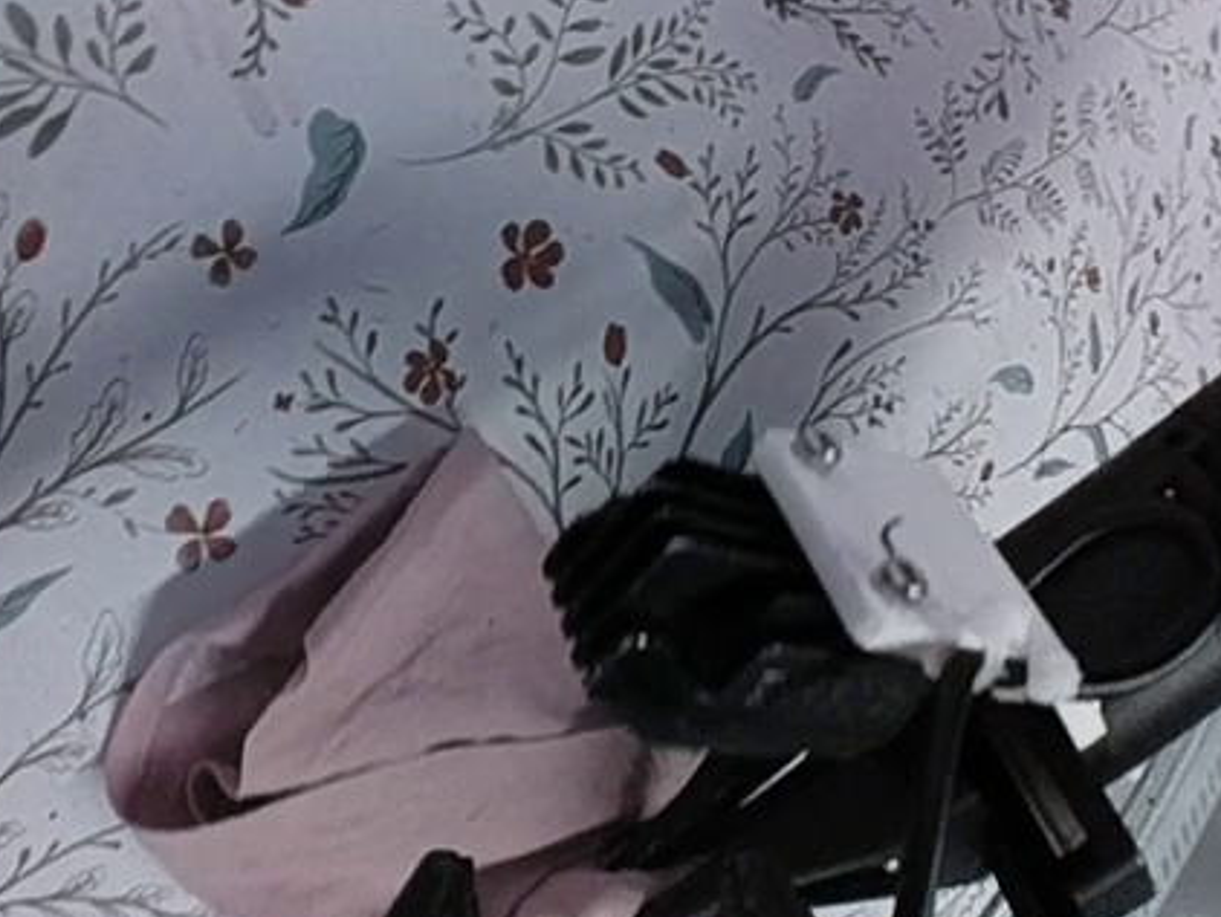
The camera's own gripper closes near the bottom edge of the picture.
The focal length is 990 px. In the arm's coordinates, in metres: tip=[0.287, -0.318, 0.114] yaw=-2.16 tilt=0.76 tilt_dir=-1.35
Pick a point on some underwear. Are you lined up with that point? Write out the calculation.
Underwear: pixel (345, 724)
Going straight down, the gripper lands at: (322, 702)
Offset right in the image ≈ 0.005 m
Offset up in the image ≈ -0.005 m
Image right, in the arm's axes = (cos(yaw), sin(yaw)) = (cos(-2.16), sin(-2.16)) = (-0.556, -0.831)
Image up, in the arm's axes = (-sin(yaw), cos(yaw)) = (0.831, -0.556)
Move = offset right × image right + offset up × image up = 0.005 × (-0.556, -0.831) + (-0.005) × (0.831, -0.556) = (-0.007, -0.001) m
New position = tip + move = (0.287, -0.318) + (-0.007, -0.001) = (0.280, -0.319) m
Length of the move = √((-0.007)² + (-0.001)²) = 0.007 m
Lined up (within 0.02 m)? 0.007 < 0.02, so yes
